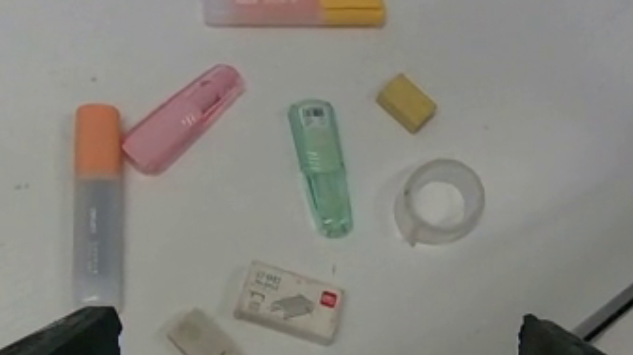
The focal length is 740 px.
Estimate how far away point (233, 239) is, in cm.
41.5
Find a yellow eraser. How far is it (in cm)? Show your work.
Location: (401, 98)
Edge pixels: (386, 84), (425, 123)
Size in pixels = sqrt((425 - 386)^2 + (123 - 84)^2) = 55 px
True size ≈ 3.4 cm
Distance = focal length * true size / size in pixels = 740 * 3.4 / 55 = 45.7 cm
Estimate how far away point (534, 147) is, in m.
0.48
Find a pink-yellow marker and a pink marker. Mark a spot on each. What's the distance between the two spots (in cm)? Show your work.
Pink-yellow marker: at (337, 6), depth ≈ 46.7 cm
Pink marker: at (153, 145), depth ≈ 40.9 cm
Difference across the image ≈ 14.0 cm
Depth difference = 46.7 - 40.9 = 5.8 cm
Total distance = sqrt(difference across the image^2 + depth difference^2) = sqrt(14.0^2 + 5.8^2) = 15.2 cm
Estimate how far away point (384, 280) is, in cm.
42.8
